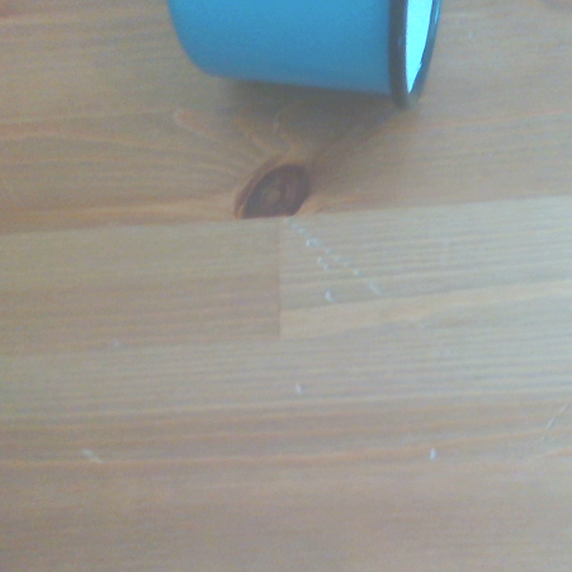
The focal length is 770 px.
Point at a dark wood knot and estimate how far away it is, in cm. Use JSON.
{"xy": [272, 192], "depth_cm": 29.5}
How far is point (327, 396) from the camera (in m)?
0.278
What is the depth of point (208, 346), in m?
0.285
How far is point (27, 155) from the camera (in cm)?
30.6
